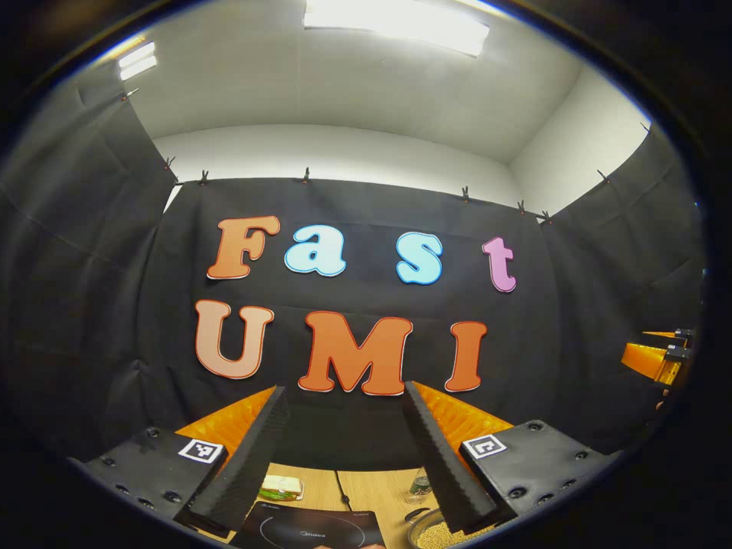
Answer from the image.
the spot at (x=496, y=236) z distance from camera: 105.6 centimetres.
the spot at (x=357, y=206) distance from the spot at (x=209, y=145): 203.1 centimetres.
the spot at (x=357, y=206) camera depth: 105.1 centimetres.
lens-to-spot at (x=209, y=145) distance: 176.0 centimetres.
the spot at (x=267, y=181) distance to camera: 108.0 centimetres.
